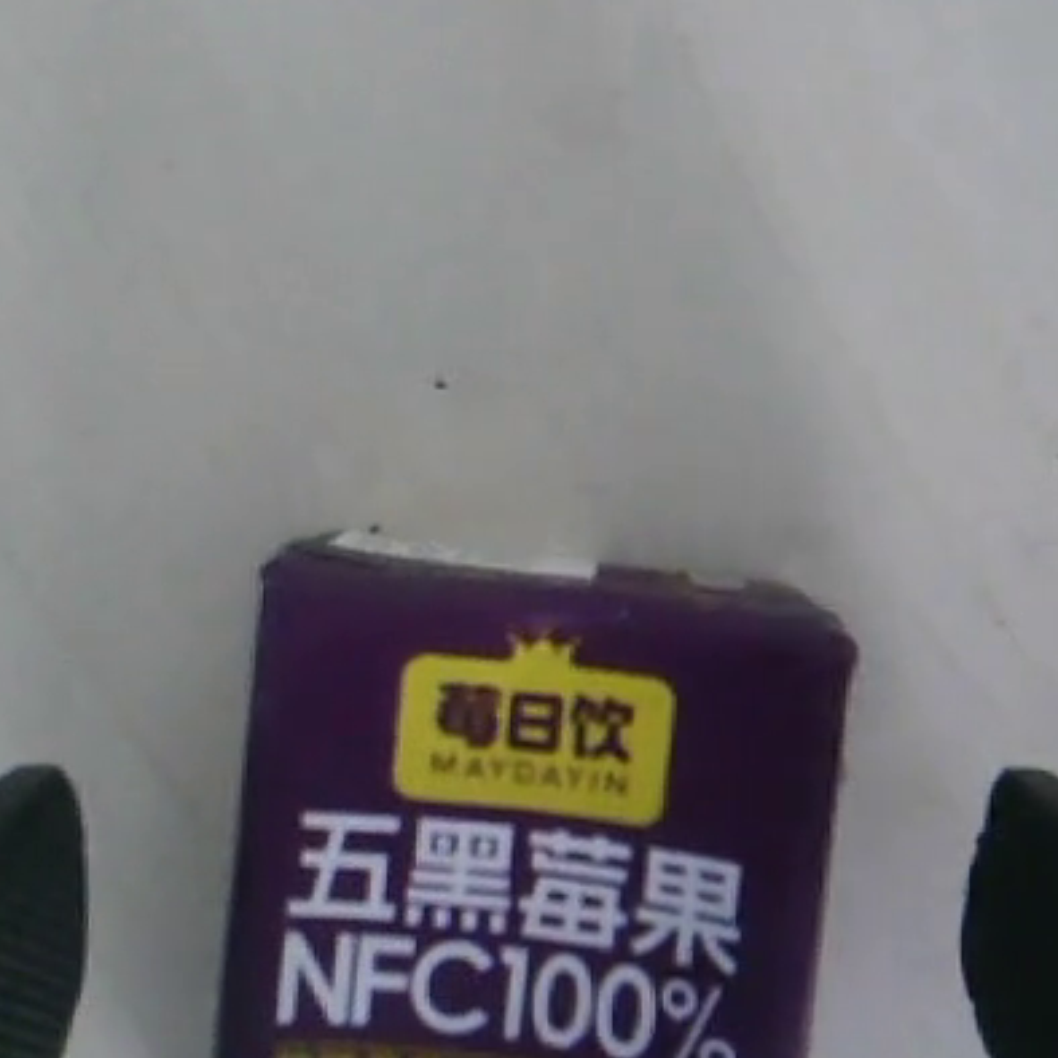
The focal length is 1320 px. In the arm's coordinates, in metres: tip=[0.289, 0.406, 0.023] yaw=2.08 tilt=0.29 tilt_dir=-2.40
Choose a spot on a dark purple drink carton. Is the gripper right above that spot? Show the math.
Dark purple drink carton: at (533, 887)
Where the gripper would land: (536, 857)
Error right in the picture ≈ 0.000 m
Error up in the picture ≈ 0.001 m
Picture right, in the arm's axes = (cos(yaw), sin(yaw)) = (cos(2.08), sin(2.08)) = (-0.487, 0.873)
Picture up, in the arm's axes = (-sin(yaw), cos(yaw)) = (-0.873, -0.487)
Move = error right × picture right + error up × picture up = 0.000 × (-0.487, 0.873) + 0.001 × (-0.873, -0.487) = (-0.001, 0.000) m
Target = tip + move = (0.289, 0.406) + (-0.001, 0.000) = (0.288, 0.406) m
Length of the move = √((-0.001)² + 0.000²) = 0.001 m
Lined up (within 0.02 m)? 0.001 < 0.02, so yes
